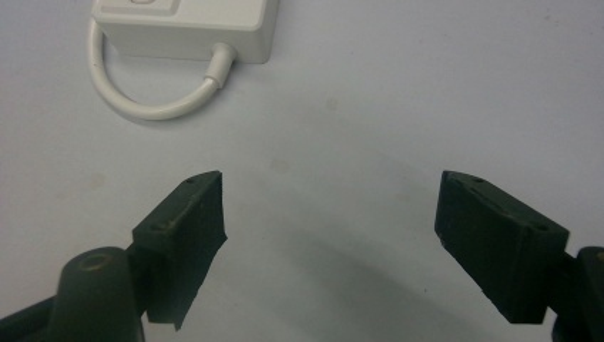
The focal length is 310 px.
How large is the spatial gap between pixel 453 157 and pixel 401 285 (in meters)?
0.066

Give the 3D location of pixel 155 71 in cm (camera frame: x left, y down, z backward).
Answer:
(8.1, -5.5, -17.1)

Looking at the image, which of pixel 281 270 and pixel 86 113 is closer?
pixel 281 270

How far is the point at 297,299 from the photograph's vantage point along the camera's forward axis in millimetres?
129

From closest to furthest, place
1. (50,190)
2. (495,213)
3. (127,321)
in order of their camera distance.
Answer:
(127,321), (495,213), (50,190)

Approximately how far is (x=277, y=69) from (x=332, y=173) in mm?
67

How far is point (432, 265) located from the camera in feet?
0.432

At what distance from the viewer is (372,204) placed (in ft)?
0.465

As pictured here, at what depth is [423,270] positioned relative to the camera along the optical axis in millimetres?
131

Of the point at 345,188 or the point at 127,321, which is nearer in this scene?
the point at 127,321

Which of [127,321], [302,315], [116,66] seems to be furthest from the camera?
[116,66]

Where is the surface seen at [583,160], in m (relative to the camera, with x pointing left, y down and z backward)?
(-0.134, -0.005, -0.147)

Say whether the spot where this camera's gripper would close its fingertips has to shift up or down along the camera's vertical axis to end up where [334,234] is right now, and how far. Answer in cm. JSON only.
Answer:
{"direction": "down", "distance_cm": 2.2}

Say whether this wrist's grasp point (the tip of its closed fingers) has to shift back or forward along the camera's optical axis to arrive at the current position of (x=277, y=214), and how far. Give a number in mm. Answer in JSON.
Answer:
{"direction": "forward", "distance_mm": 29}

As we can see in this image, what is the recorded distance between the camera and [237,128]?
0.157 m

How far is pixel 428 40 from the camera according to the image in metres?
0.174

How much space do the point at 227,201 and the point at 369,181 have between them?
6.7 cm

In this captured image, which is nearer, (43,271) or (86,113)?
(43,271)

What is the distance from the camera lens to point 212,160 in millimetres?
152

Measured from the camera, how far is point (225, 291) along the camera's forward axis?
0.131 m

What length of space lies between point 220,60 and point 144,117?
0.048 metres

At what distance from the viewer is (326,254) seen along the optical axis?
0.135 meters

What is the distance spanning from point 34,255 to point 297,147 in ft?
0.421

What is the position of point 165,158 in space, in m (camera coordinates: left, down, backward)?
(0.067, -0.006, -0.153)

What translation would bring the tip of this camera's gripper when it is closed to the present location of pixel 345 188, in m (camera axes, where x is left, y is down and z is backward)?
(-0.012, 0.002, -0.032)

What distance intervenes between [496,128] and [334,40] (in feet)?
0.319

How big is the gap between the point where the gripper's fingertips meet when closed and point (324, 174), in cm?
3.6
